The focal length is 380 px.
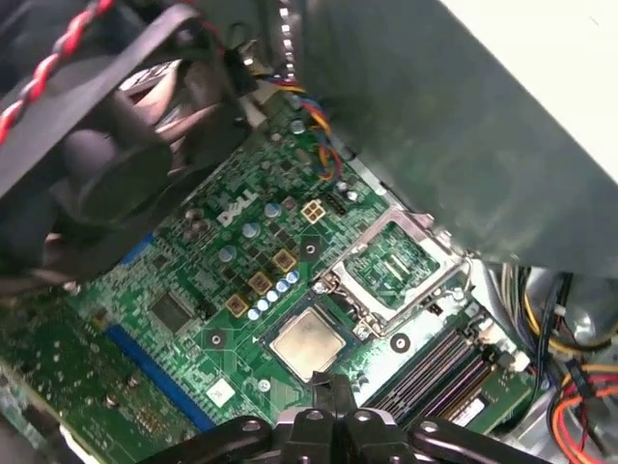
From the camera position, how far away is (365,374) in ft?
0.724

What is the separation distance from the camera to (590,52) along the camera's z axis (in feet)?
0.259

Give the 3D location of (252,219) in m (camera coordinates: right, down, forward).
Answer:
(-0.033, -0.010, 0.221)

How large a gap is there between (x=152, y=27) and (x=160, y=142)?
4.7 centimetres

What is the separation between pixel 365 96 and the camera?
0.150 metres

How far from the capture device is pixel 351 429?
0.337ft

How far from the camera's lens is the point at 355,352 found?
0.726 ft

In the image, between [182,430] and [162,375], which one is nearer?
[182,430]

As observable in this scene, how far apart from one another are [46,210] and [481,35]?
4.88 inches

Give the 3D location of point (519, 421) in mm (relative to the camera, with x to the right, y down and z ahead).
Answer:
(115, 102, 207)

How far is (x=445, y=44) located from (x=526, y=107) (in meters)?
0.024

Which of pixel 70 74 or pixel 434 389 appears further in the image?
pixel 434 389

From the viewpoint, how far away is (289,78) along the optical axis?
214mm

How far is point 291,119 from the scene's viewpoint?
22.2cm

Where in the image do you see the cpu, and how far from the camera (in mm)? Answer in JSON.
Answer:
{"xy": [309, 343], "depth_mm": 215}

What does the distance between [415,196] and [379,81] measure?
0.259ft

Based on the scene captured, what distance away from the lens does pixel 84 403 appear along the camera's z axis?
160mm

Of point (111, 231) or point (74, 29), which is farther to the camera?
point (111, 231)
